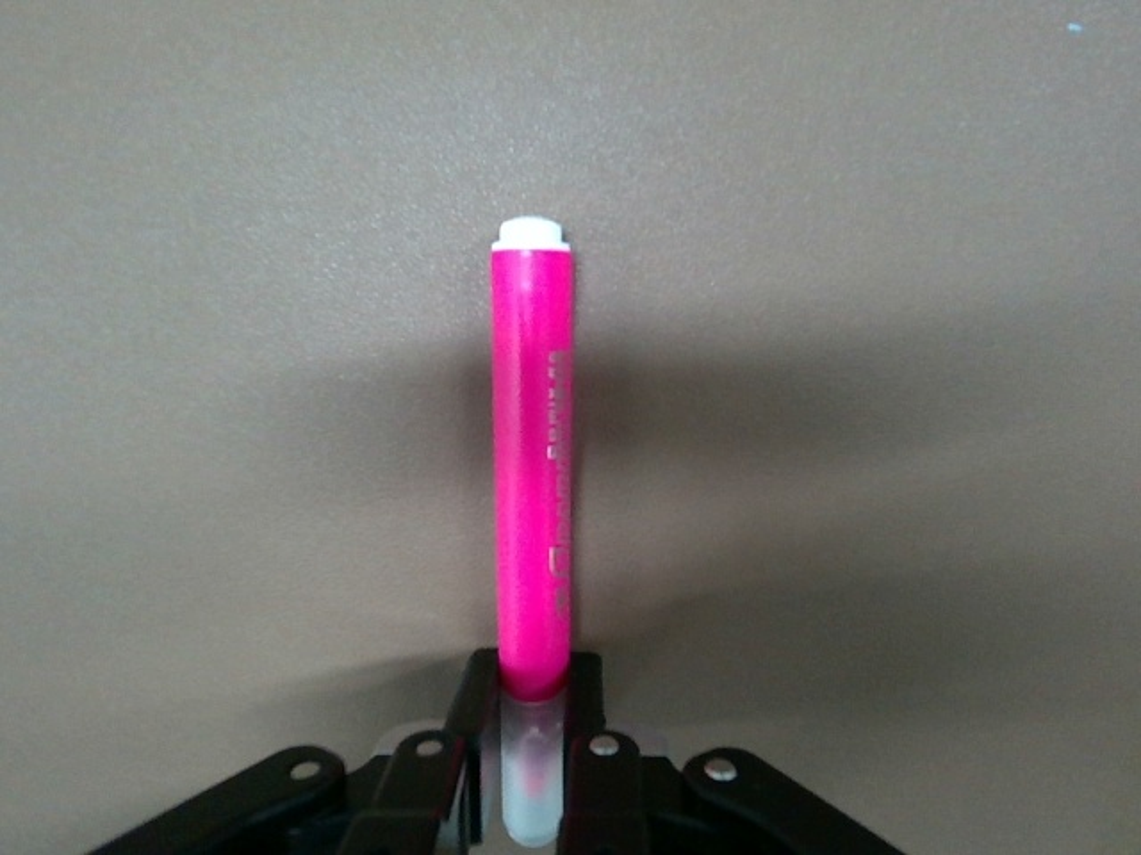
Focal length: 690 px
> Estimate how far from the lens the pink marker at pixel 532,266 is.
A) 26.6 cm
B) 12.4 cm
B)
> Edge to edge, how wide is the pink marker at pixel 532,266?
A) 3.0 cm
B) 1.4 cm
B)
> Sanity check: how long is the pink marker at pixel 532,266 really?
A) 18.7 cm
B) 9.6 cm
B)
